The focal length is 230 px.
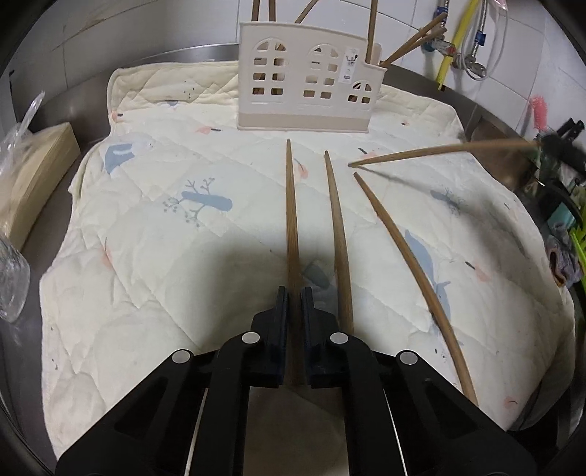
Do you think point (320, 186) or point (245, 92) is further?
point (245, 92)

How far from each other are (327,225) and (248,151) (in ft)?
0.408

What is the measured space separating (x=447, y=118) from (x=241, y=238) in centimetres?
56.5

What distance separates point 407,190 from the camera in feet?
0.711

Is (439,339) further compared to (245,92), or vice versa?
(245,92)

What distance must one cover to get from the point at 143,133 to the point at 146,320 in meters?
0.251

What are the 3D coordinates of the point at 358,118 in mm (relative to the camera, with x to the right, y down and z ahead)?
(90, -167, 280)

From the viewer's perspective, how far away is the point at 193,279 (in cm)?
12.8

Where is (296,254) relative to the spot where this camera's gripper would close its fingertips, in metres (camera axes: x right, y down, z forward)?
(0.001, -0.023, 0.019)

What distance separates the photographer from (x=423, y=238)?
0.173 m

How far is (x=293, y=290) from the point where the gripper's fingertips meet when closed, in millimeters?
3

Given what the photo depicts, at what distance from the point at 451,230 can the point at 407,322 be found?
12.1 centimetres

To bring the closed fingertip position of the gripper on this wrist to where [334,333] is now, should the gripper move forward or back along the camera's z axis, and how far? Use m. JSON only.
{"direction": "back", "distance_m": 0.049}

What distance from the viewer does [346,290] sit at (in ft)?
0.442

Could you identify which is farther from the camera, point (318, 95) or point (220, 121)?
point (220, 121)

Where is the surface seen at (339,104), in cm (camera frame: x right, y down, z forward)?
(5.8, -17.2, 25.5)

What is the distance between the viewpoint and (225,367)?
0.062 metres

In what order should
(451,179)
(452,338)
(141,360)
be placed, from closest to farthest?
(141,360)
(452,338)
(451,179)

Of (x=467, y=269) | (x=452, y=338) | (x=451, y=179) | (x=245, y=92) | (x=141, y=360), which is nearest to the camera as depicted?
(x=141, y=360)

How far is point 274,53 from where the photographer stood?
7.41 inches

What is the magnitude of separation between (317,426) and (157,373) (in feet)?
0.266

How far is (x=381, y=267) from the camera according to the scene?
0.151 meters

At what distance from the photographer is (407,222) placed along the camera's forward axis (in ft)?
0.602

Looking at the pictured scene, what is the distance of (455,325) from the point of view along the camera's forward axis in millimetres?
123

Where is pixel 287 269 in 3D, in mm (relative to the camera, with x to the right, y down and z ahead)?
(-5, 21, 141)

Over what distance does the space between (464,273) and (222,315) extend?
0.629 ft

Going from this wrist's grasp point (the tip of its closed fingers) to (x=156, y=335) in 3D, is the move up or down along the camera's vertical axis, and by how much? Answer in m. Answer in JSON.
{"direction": "down", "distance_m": 0.021}
